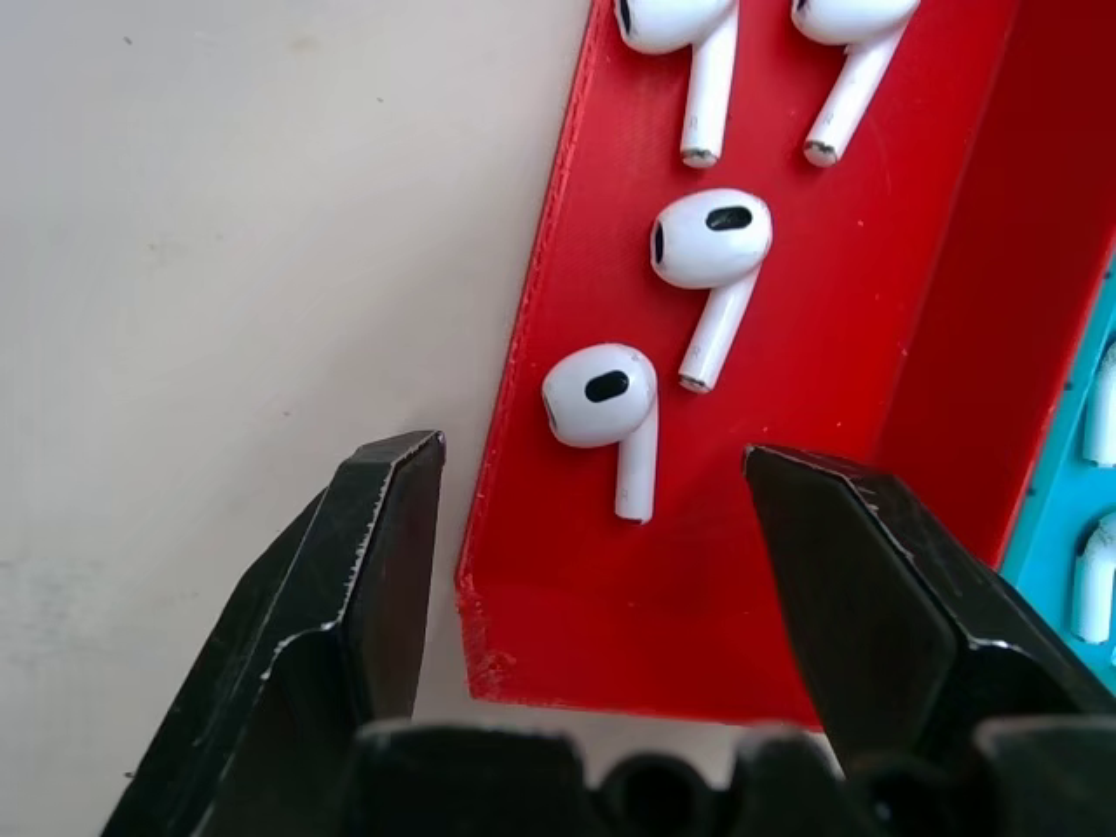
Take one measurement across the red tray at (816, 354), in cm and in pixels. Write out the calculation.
Actual span ≈ 7.5 cm
Edge pixels: (525, 287), (1050, 409)
Apparent span = √((1050 − 525)² + (409 − 287)²) = 539 px
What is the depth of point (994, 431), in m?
0.099
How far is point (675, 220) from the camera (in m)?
0.102
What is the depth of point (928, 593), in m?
0.064
